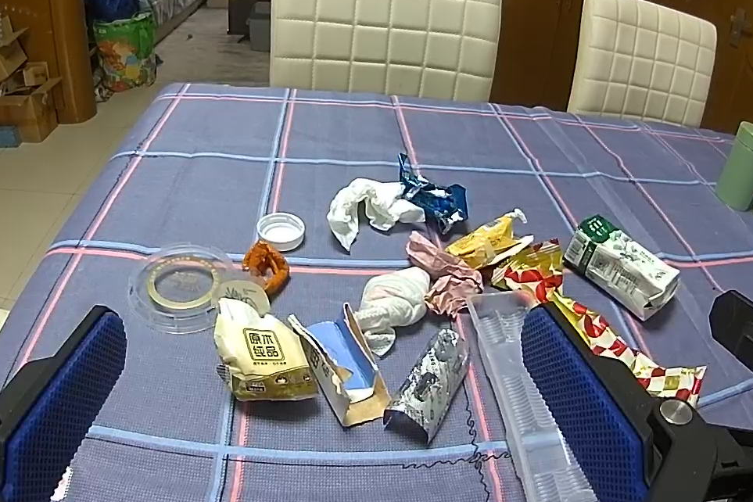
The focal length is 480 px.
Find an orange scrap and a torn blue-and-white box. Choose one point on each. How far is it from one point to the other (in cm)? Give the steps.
Orange scrap: at (268, 267), depth ≈ 37.3 cm
Torn blue-and-white box: at (345, 371), depth ≈ 28.6 cm
Gap in the image plane ≈ 7.6 cm
Depth gap = 37.3 - 28.6 = 8.7 cm
Total distance = √(gap in the image plane² + depth gap²) = √(7.6² + 8.7²) = 11.6 cm
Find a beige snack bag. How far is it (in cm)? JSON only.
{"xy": [264, 360], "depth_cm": 26.2}
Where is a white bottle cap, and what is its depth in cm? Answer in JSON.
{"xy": [282, 231], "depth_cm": 40.8}
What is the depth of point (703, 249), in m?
0.418
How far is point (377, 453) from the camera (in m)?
0.246
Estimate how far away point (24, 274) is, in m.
1.333
